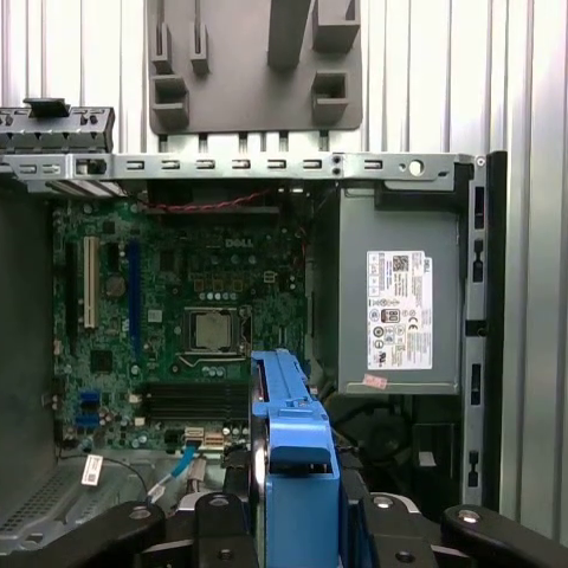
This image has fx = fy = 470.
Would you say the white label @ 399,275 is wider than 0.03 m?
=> Yep.
